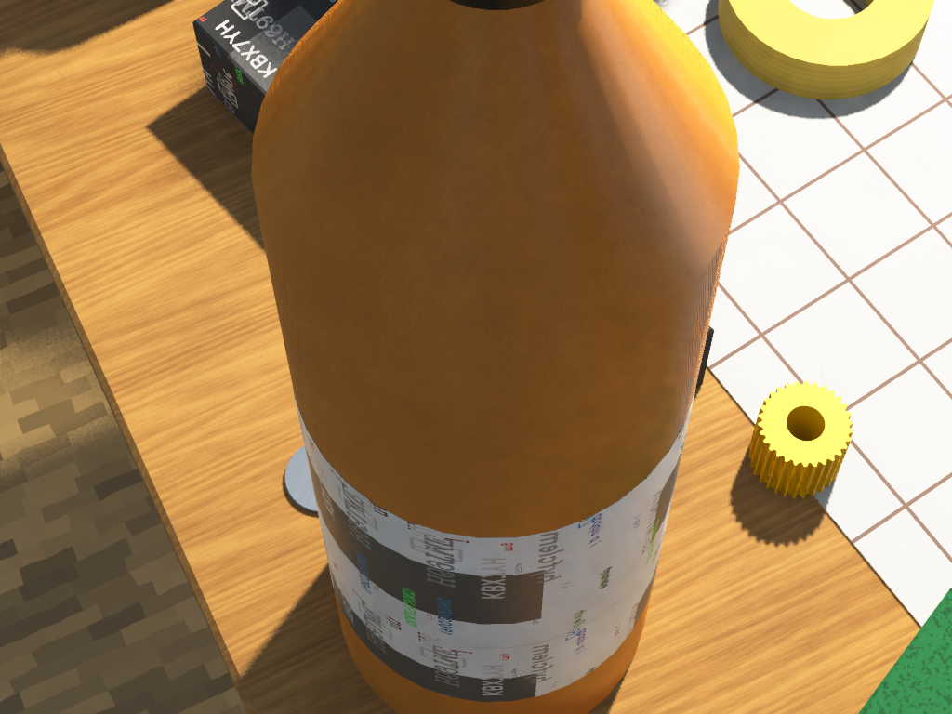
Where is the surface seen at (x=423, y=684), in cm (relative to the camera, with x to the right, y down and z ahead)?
(-1.3, 8.4, 50.8)

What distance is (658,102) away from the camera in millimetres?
326

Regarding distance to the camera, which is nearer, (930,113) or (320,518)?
(320,518)

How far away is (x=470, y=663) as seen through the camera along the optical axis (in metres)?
0.481

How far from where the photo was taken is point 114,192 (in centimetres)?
62.5

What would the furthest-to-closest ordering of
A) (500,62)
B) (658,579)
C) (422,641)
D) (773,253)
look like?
(773,253) → (658,579) → (422,641) → (500,62)

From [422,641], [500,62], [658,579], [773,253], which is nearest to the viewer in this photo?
[500,62]

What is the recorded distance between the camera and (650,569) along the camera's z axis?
0.488 metres

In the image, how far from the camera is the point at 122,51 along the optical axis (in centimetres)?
64.9

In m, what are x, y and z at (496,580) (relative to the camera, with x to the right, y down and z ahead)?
(0.005, 0.048, 0.429)

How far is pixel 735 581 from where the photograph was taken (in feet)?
1.855

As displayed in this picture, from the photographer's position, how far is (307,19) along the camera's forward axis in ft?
1.998

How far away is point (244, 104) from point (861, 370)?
8.18 inches

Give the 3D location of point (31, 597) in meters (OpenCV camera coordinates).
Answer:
(-0.301, 0.162, 1.336)

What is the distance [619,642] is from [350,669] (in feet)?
0.278

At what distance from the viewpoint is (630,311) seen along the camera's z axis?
33.7cm

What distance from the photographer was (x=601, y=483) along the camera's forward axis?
0.395 metres

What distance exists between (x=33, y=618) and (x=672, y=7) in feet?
2.689

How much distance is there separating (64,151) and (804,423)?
24.9 centimetres

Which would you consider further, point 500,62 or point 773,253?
point 773,253

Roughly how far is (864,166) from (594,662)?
0.205 meters

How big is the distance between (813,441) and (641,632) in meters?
0.073
